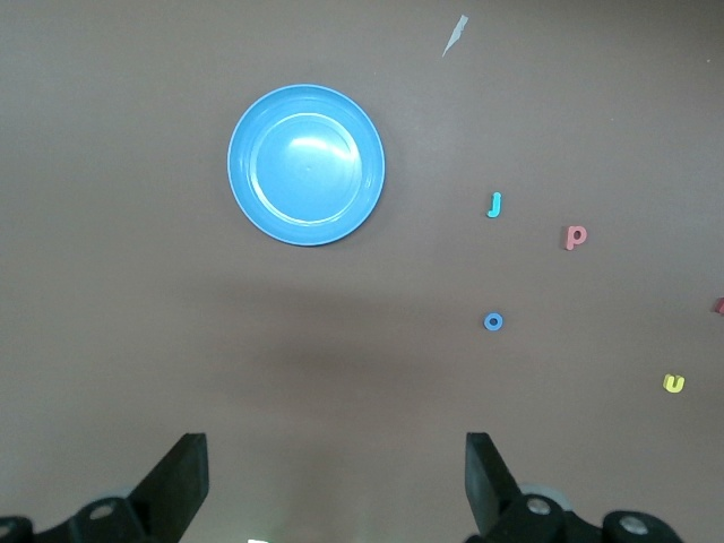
width of the blue plate in metres? Answer in JSON.
Answer: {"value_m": 0.198}
How far into the scene is the blue plate, counting from the camera in metres? Answer in JSON.
Answer: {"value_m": 0.564}
